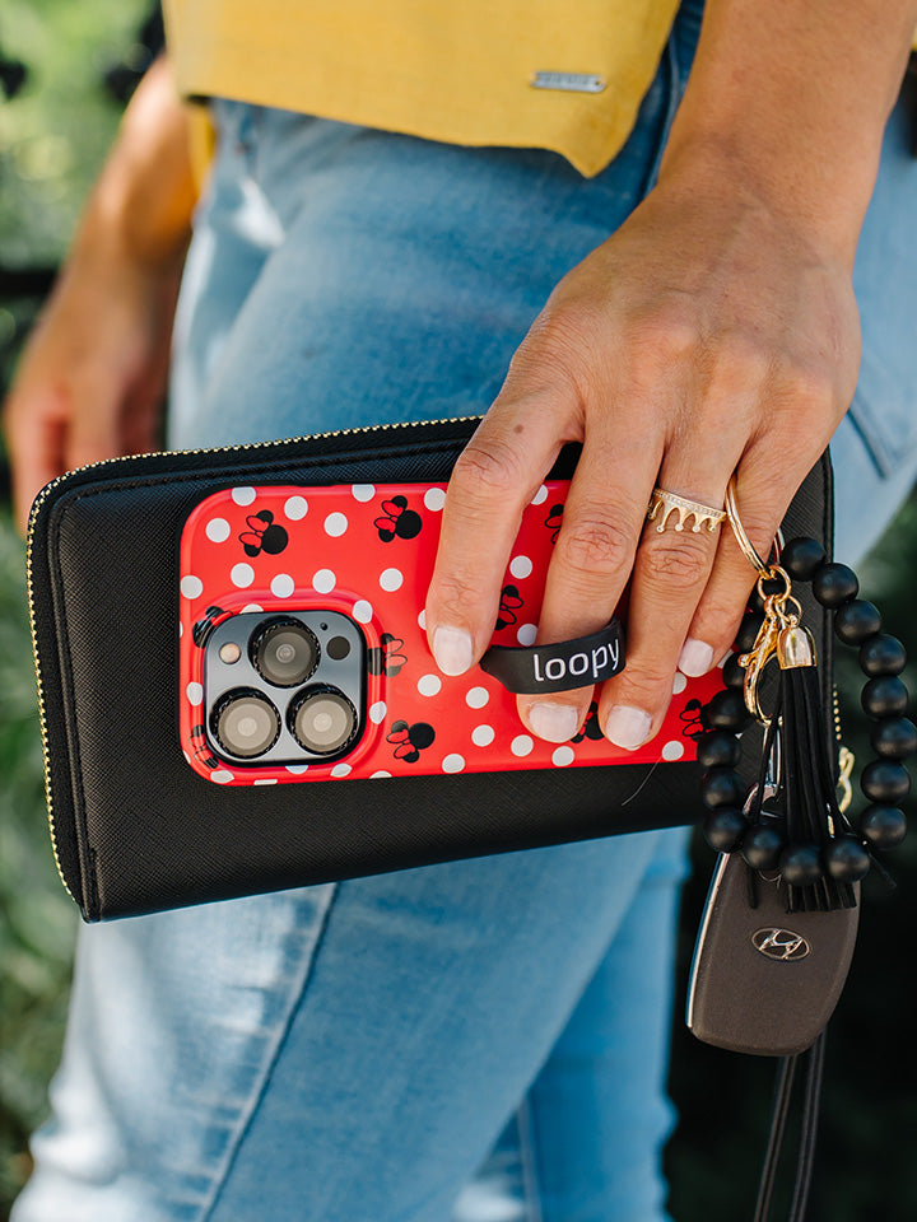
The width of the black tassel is 1.9 cm.
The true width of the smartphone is 7.6 cm.
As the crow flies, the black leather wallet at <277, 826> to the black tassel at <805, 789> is 13.4 cm.
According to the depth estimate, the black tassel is 42.1 cm from the camera.
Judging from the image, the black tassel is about 6.9 cm long.
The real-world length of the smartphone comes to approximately 13.4 cm.
